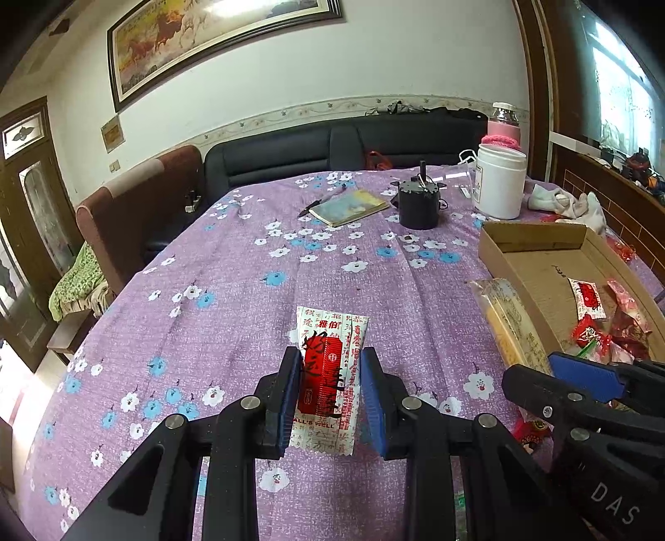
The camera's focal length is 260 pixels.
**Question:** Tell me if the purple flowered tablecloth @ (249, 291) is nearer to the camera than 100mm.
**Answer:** nope

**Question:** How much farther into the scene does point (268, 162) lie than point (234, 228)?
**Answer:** 896mm

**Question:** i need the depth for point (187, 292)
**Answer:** 280mm

